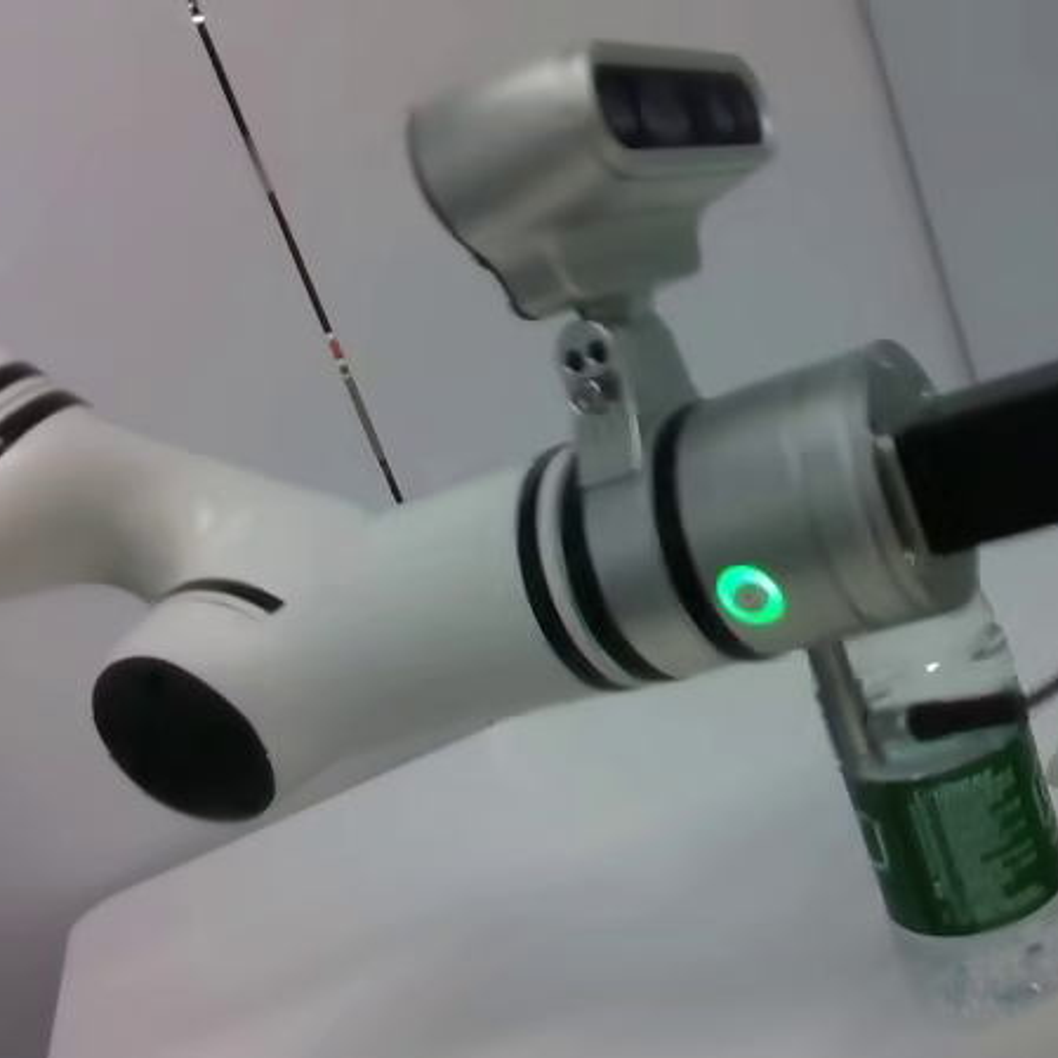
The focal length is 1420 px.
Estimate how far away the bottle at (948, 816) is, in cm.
42.6
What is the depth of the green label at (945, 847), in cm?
43.0
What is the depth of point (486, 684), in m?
0.349
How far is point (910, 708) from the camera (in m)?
0.408
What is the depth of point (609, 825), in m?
0.647
